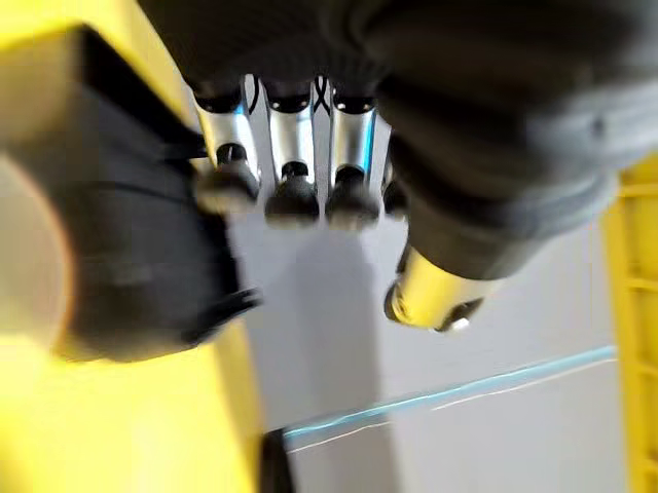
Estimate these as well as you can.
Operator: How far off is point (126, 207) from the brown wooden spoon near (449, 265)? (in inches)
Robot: not in this picture
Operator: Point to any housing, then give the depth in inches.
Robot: (124, 236), 4.9 inches
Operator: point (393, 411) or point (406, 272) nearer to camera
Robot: point (406, 272)
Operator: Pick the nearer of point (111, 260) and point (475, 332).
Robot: point (111, 260)
